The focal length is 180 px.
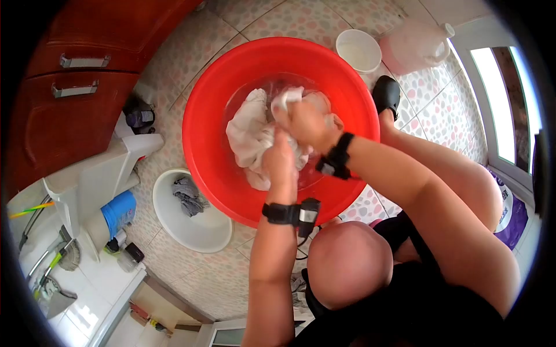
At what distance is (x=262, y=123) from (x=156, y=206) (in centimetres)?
49.9

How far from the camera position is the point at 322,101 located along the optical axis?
425mm

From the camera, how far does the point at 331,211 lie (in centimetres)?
43.9

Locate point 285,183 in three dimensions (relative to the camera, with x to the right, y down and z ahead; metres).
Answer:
(0.016, 0.015, 0.303)

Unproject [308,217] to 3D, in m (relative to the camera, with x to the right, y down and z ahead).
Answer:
(0.056, 0.074, 0.293)

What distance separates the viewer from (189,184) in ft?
1.911

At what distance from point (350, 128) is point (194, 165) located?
0.421 meters

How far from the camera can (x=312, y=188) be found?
530mm

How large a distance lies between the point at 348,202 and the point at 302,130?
0.765 feet

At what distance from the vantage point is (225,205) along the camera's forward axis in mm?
468

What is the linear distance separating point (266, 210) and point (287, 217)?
3.7 centimetres

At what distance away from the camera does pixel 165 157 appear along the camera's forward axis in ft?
2.075

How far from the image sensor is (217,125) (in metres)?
0.459

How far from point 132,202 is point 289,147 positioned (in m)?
0.942

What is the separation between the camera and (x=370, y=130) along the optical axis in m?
0.357

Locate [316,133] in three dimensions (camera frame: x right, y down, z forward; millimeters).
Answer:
(71, -72, 298)

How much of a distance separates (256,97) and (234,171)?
0.730ft

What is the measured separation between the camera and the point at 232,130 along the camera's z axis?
1.479 feet
